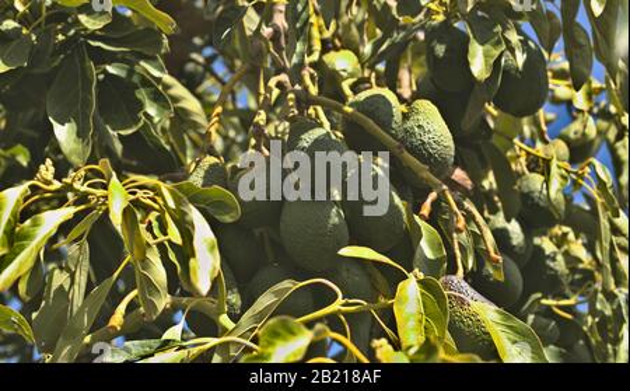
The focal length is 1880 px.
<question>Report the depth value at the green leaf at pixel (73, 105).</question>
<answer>2.12 metres</answer>
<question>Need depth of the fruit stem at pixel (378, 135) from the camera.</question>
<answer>2.07 metres</answer>
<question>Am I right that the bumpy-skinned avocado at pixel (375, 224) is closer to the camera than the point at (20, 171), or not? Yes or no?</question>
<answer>yes</answer>
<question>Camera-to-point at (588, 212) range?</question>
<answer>2.50 metres</answer>
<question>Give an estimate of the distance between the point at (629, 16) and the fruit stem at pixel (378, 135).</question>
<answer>0.40 metres</answer>
